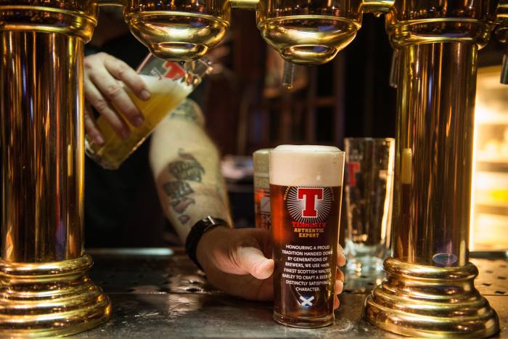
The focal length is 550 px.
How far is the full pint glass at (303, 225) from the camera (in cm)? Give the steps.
Edges: (306, 144), (306, 327)
True size ≈ 23.4 cm
Size in pixels = 327 - 144 = 183 px
Depth = focal length * true size / size in pixels = 550 * 23.4 / 183 = 70.3 cm
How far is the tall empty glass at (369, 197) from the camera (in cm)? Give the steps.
Edges: (369, 137), (369, 272)
True size ≈ 29.0 cm
Size in pixels = 272 - 137 = 135 px
Depth = focal length * true size / size in pixels = 550 * 29.0 / 135 = 118.1 cm
